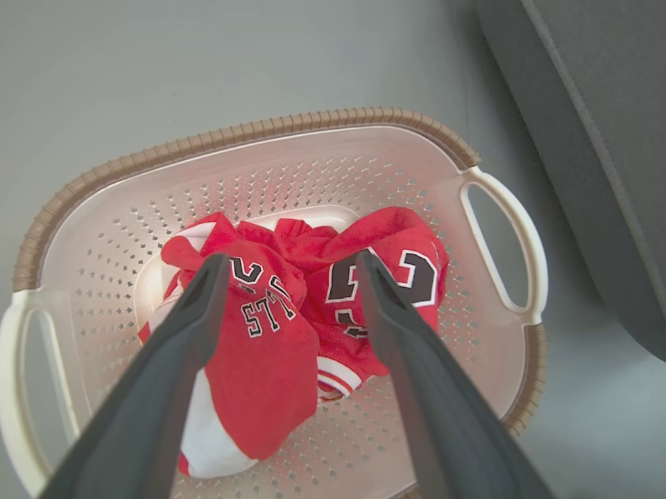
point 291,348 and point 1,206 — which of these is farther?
point 1,206

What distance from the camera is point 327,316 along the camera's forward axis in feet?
0.816

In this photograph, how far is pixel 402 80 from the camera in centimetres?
42.4

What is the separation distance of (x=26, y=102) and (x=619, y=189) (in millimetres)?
589

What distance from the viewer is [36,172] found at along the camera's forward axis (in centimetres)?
29.3

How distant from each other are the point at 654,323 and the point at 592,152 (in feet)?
0.597

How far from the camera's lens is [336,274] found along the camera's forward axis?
24.7 centimetres

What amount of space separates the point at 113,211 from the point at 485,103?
0.454 metres

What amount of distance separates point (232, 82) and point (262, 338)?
0.294m

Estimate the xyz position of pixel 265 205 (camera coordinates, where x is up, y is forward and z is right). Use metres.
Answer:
(0.040, 0.305, -0.062)

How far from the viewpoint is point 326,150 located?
0.832ft

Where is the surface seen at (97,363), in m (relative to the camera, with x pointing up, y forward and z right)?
(-0.069, 0.192, -0.142)

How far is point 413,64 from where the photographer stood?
0.433 metres

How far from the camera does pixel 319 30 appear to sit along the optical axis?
0.405 m

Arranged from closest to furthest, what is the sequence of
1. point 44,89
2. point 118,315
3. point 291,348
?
1. point 291,348
2. point 118,315
3. point 44,89

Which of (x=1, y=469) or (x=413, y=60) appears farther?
(x=413, y=60)

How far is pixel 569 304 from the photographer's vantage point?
42.8 centimetres

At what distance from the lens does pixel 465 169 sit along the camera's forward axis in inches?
9.75

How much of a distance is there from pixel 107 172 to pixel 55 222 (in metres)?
0.037

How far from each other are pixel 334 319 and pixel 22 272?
182 mm

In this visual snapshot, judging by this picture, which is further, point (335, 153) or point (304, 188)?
point (304, 188)

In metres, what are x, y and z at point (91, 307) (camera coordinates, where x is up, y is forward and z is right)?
(-0.037, 0.199, -0.151)

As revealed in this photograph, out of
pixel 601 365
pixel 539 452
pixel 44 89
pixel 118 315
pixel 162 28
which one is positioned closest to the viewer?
pixel 118 315
